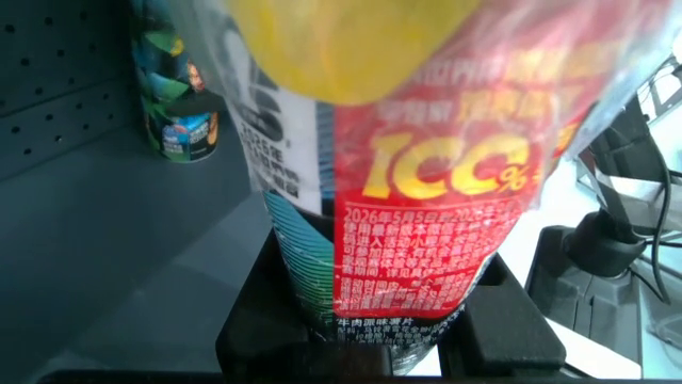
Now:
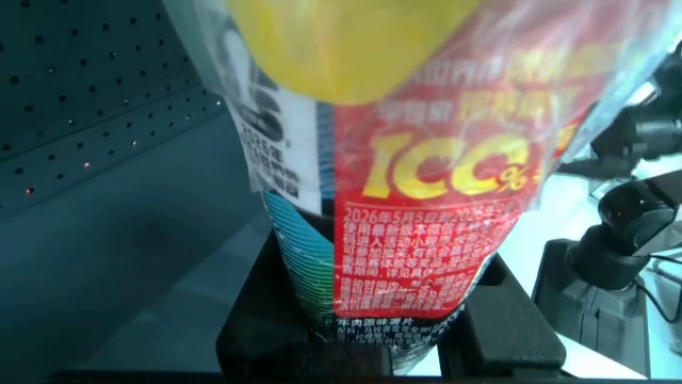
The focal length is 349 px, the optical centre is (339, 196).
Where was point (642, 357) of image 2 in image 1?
[634, 346]
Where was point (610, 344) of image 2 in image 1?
[601, 329]
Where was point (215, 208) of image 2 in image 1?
[202, 189]
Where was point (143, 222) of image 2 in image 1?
[122, 203]
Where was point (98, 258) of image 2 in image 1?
[71, 242]
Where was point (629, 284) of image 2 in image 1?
[623, 271]
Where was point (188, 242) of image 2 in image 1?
[171, 226]
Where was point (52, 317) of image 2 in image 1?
[18, 307]
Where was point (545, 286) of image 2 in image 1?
[539, 273]
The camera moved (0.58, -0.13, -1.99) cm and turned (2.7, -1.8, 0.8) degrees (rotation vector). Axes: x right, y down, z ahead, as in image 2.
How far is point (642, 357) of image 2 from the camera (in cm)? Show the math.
Same point in image 1: (634, 346)
Lens distortion: small
Without the rotation = (634, 346) rotated by (-2.7, 1.8, -0.8) degrees = (662, 366)
Disparity in x = 662 − 642 = 20 px
Pixels from centre = 662 − 339 = 323 px
Depth = (focal length × move right − pixels from centre × move ahead) ÷ disparity = (349 × 0.58 − 323 × (-1.99)) ÷ 20 = (202.42 − (-642.77)) ÷ 20 = 845.19 ÷ 20 = 42.3 cm
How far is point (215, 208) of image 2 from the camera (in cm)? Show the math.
Same point in image 1: (202, 189)
Lens distortion: small
Without the rotation = (202, 189) rotated by (-2.7, 1.8, -0.8) degrees = (214, 207)
Disparity in x = 214 − 215 = -1 px, too small to triangulate
Estimated depth ≈ 34.0 cm
